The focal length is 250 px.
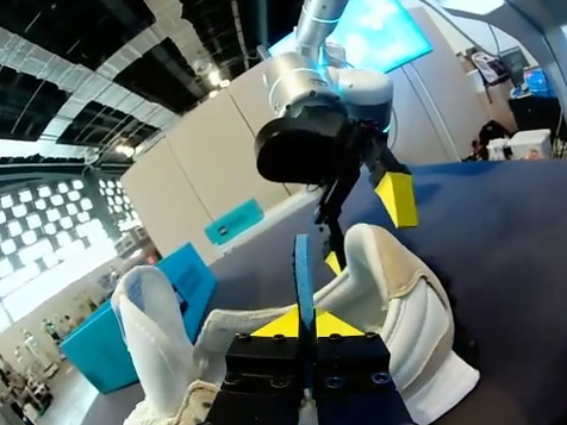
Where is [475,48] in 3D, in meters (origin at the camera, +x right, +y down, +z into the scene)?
(2.087, -1.877, 1.734)

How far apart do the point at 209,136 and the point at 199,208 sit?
2.304 ft

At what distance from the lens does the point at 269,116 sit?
212.1cm

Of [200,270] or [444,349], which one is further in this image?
[200,270]

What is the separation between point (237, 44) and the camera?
602.7cm

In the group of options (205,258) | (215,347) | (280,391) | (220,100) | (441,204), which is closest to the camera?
(280,391)

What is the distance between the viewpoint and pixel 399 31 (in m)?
1.245

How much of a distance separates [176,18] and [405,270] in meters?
6.222

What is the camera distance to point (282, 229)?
847 mm

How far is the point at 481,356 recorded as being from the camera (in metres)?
0.108

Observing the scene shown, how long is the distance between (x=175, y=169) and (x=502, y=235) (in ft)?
8.317

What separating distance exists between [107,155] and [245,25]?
19.860 feet

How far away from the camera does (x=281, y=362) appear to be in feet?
0.235

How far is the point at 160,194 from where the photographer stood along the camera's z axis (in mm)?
2393

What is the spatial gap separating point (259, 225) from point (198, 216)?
38.21 inches

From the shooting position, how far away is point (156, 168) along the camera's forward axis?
7.666 ft

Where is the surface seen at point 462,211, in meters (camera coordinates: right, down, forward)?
(0.246, -0.002, 0.285)

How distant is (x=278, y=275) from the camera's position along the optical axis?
0.484 metres

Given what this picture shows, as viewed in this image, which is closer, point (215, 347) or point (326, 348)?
point (326, 348)

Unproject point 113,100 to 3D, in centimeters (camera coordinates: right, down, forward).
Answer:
(-473.4, -301.1, 524.6)

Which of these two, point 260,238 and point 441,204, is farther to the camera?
point 260,238

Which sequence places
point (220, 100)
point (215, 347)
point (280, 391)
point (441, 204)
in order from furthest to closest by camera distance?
point (220, 100) → point (441, 204) → point (215, 347) → point (280, 391)

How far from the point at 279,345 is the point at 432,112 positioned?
272.7 centimetres
